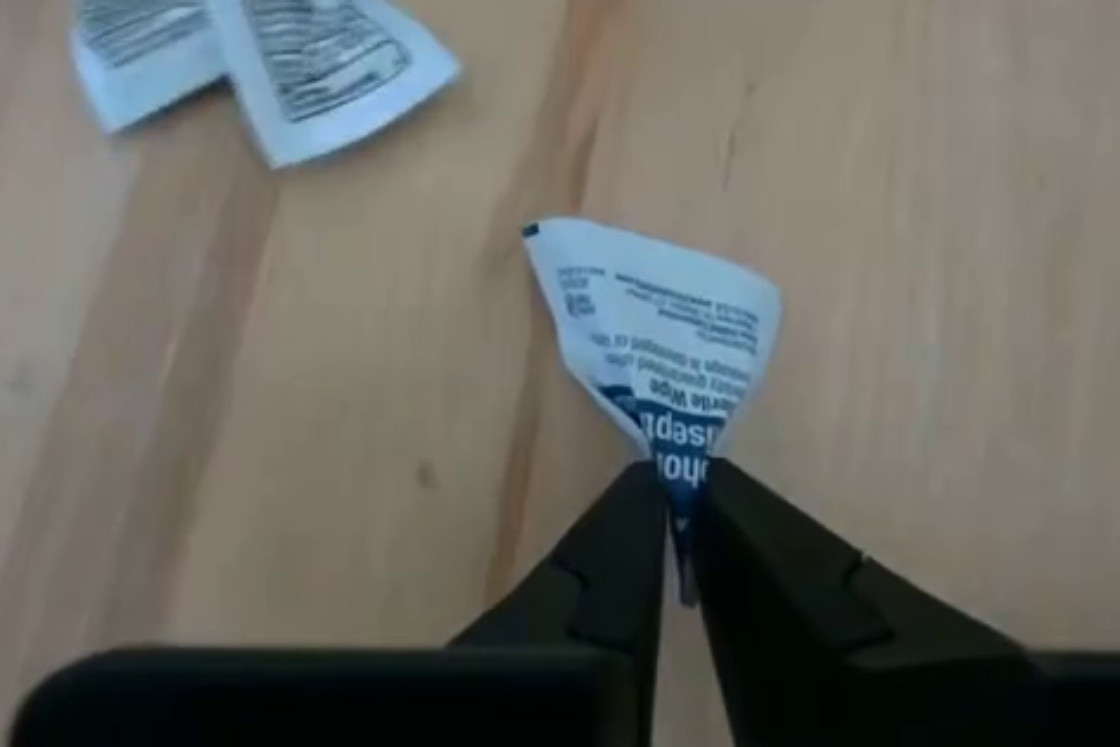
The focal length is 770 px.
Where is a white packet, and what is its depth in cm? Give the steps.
Position in the image: (653, 335)
Endpoints: (608, 411), (778, 326)
Size in pixels = √((778 - 608)² + (411 - 326)²) = 190 px
Physical size ≈ 3.0 cm
Depth = focal length · physical size / size in pixels = 770 · 3.0 / 190 = 12.2 cm
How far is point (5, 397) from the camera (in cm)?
11.7
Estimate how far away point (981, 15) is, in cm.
13.5
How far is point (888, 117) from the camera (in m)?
0.131
